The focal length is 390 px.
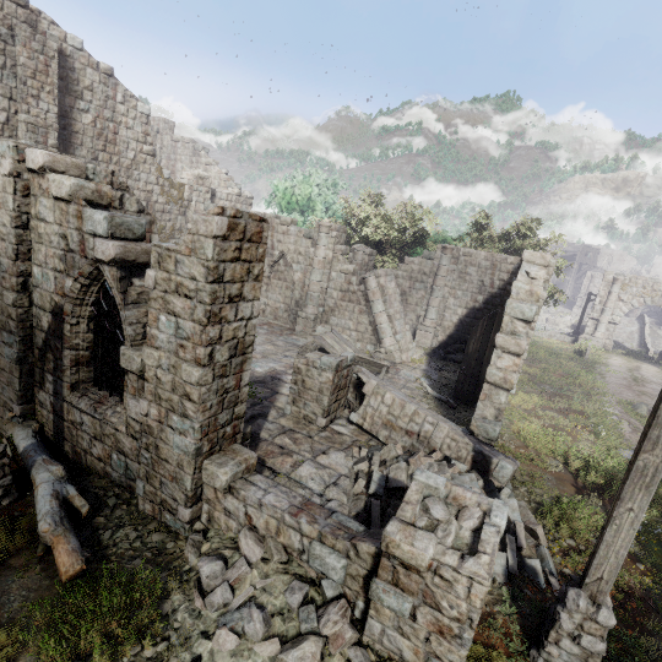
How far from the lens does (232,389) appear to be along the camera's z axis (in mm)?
6993

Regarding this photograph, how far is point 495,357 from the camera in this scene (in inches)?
430

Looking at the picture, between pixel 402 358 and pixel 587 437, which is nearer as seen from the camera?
pixel 587 437

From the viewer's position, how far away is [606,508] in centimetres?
982

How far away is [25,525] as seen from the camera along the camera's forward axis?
257 inches

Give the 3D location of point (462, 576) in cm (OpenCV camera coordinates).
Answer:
(158, 296, 465)

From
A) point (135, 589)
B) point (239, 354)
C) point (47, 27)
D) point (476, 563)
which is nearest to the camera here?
point (476, 563)

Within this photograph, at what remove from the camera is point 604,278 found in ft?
105

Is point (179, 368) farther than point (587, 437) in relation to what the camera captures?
No

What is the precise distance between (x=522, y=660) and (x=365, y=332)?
51.8 ft

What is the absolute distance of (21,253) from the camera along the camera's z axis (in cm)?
821

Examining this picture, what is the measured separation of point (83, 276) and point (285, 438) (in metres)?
6.02

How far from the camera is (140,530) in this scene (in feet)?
22.7

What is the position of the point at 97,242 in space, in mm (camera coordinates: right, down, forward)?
(-4321, -1635, 7211)

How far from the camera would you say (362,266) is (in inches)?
994

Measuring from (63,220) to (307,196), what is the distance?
105 ft

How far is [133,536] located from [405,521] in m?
4.81

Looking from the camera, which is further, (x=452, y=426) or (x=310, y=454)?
(x=452, y=426)

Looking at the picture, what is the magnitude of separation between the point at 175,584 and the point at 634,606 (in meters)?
7.86

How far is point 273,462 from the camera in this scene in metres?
9.19

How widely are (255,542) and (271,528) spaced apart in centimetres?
32

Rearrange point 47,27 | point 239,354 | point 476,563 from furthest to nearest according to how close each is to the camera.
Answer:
1. point 47,27
2. point 239,354
3. point 476,563

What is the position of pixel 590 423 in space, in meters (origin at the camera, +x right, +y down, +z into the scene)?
(9.89, 3.55, 15.10)
